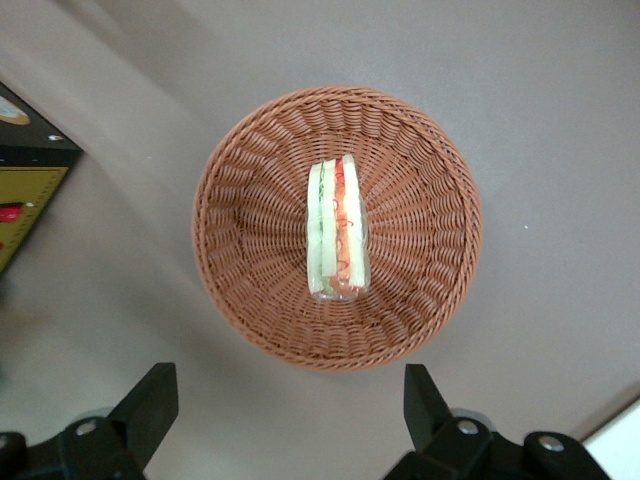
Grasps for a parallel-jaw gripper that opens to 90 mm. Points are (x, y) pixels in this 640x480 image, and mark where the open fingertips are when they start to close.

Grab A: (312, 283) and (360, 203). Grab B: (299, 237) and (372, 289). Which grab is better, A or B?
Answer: B

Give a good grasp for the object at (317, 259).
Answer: [[297, 244], [375, 239]]

